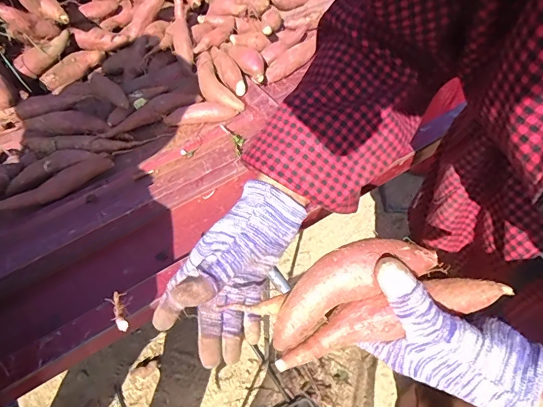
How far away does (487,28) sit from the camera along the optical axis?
25.8 cm

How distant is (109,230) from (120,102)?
0.265 metres

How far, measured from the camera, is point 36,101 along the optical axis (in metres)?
0.711

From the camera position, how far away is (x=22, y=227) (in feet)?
2.055

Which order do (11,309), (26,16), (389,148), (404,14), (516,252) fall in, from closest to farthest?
(404,14)
(389,148)
(516,252)
(11,309)
(26,16)

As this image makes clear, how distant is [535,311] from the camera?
1.260 feet

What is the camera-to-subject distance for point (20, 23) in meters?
0.769

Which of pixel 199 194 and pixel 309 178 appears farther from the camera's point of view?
pixel 199 194

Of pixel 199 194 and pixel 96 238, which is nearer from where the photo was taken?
pixel 96 238

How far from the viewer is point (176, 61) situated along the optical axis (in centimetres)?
86.3

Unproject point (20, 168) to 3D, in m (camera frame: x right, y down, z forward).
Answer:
(-0.458, -0.064, 0.682)

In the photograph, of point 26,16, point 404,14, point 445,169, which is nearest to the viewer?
point 404,14

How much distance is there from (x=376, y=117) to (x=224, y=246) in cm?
16.2

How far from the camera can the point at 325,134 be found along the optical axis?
12.72 inches

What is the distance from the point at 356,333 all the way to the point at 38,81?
33.56 inches

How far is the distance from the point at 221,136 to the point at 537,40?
1.936 ft

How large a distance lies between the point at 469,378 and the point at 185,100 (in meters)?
0.680

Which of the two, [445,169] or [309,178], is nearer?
[309,178]

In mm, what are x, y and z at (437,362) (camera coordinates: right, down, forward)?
(112, 108, 276)

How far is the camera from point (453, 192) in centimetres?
44.5

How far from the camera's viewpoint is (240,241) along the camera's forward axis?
300 mm

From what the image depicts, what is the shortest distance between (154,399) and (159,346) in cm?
15.1

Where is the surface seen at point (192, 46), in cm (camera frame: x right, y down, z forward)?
(-17.0, -33.5, 82.3)
